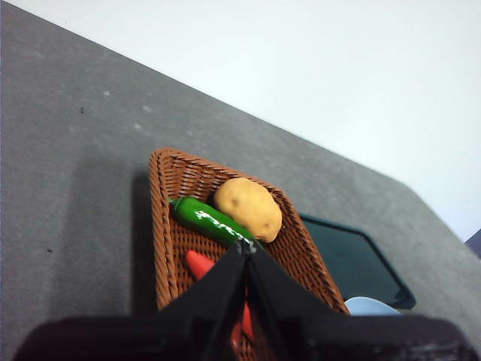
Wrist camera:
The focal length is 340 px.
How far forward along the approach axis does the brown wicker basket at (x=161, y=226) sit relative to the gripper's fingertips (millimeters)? about 142mm
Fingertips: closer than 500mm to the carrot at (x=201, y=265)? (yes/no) yes
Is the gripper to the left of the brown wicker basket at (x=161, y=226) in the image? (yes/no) no
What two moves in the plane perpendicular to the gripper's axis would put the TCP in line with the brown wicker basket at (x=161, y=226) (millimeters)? 71mm left, then 66mm down
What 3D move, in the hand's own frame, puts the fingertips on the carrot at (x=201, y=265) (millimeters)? 42mm left, then 112mm down, then 154mm forward
